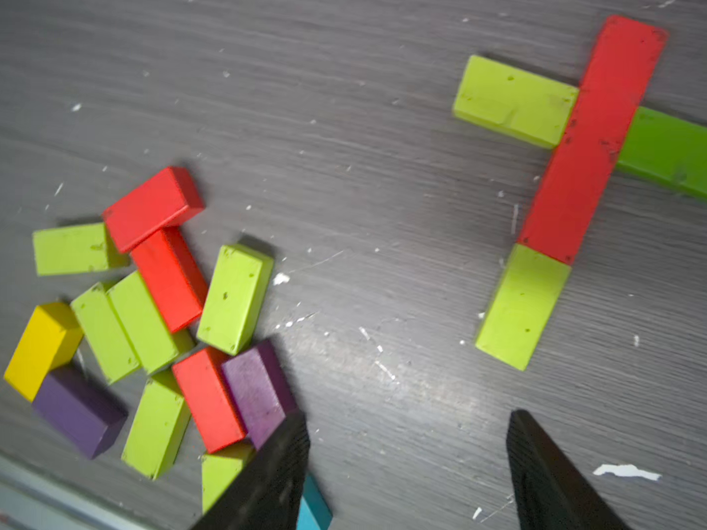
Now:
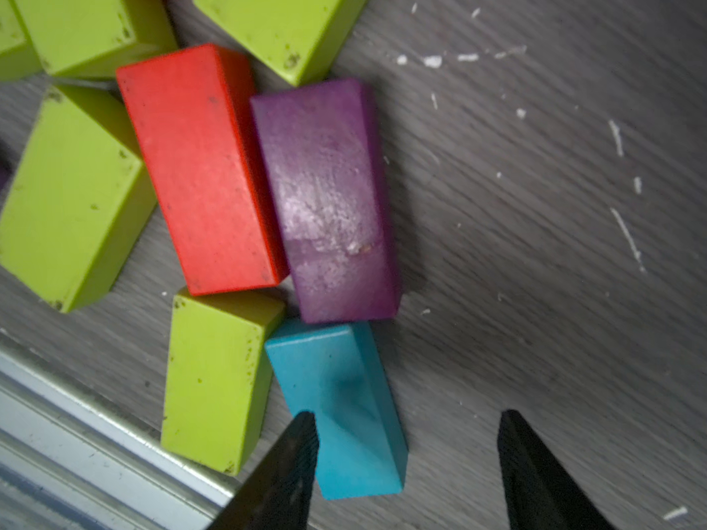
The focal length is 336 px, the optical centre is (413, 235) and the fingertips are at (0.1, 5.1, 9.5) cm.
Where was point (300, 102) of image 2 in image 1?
[241, 358]
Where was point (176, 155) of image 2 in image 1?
[196, 392]
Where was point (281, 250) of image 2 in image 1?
[242, 420]
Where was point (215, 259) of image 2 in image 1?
[216, 432]
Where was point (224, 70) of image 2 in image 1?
[210, 356]
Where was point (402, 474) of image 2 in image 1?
[324, 527]
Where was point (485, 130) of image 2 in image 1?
[315, 343]
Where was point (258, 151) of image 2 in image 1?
[227, 382]
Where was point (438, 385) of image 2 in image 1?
[334, 469]
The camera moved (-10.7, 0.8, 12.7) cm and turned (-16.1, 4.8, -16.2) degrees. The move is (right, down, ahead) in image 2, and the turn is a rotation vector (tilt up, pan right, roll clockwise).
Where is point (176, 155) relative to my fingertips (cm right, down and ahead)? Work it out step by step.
Same point in image 1: (196, 392)
Lens distortion: small, but non-square pixels can throw off triangulation
Depth ≈ 8.8 cm
Right of the camera = (x − centre x) × depth / focal length = (176 − 413) × 8.8 / 336 = -6.2 cm
Down from the camera = (y − centre y) × depth / focal length = (155 − 235) × 8.8 / 336 = -2.1 cm
From the fingertips = (right, down, depth) − fingertips = (-6.2, -2.1, 8.8) − (0.1, 5.1, 9.5) = (-6.3, -7.2, -0.7) cm
Is that point where the fingertips would close? no
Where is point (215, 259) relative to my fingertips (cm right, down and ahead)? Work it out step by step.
Same point in image 1: (216, 432)
Lens distortion: small, but non-square pixels can throw off triangulation
Depth ≈ 9.5 cm
Right of the camera = (x − centre x) × depth / focal length = (215 − 413) × 9.5 / 336 = -5.6 cm
Down from the camera = (y − centre y) × depth / focal length = (259 − 235) × 9.5 / 336 = 0.7 cm
From the fingertips = (right, down, depth) − fingertips = (-5.6, 0.7, 9.5) − (0.1, 5.1, 9.5) = (-5.7, -4.4, 0.0) cm
Is that point where the fingertips would close? no
